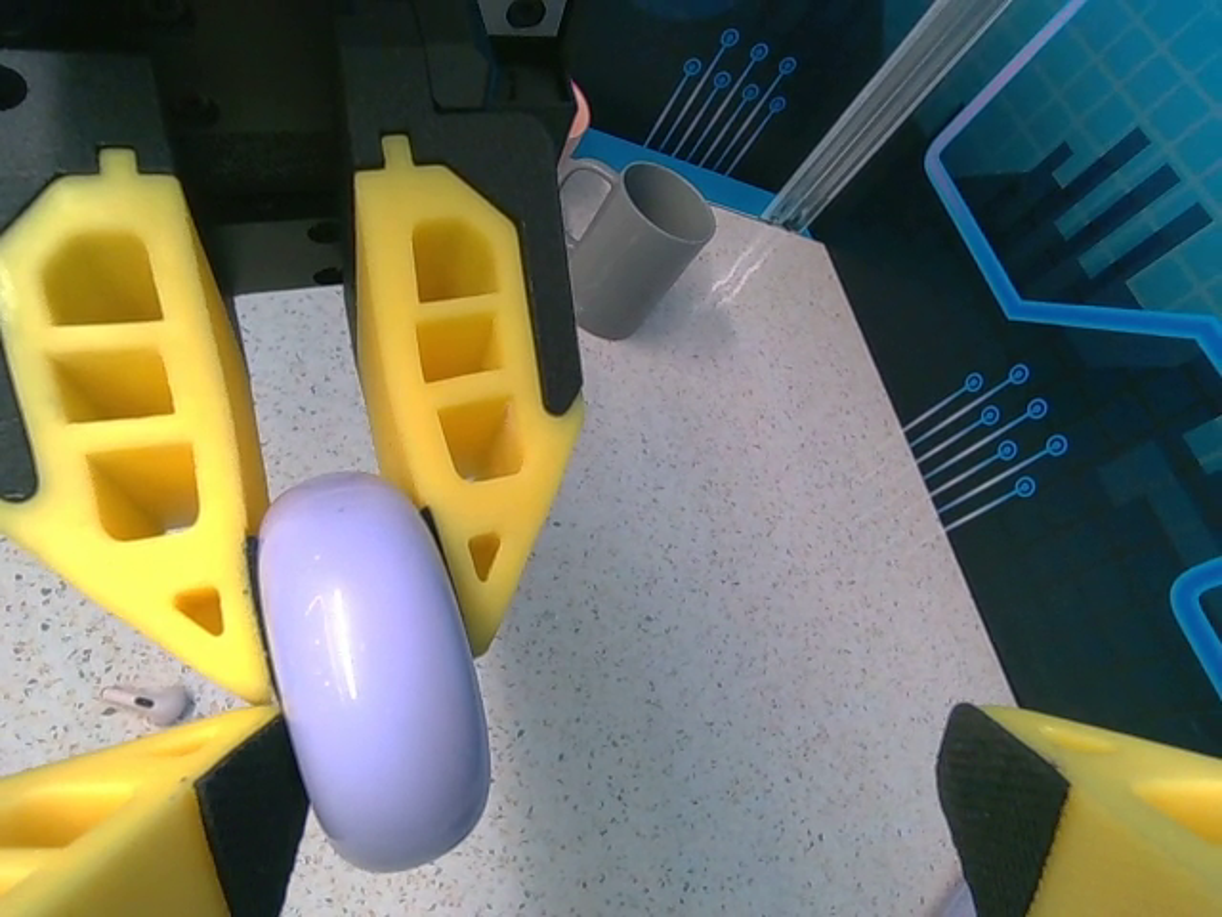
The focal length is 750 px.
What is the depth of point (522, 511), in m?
0.101
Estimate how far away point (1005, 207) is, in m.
0.685
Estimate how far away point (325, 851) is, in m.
0.334
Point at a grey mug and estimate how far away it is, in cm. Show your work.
Location: (617, 300)
Edges: (633, 165), (650, 311)
Apparent span = √((650 - 633)² + (311 - 165)²) = 147 px
Actual span ≈ 10.6 cm
Distance from the camera = focal length · actual span / apparent span = 750 · 10.6 / 147 = 54.1 cm
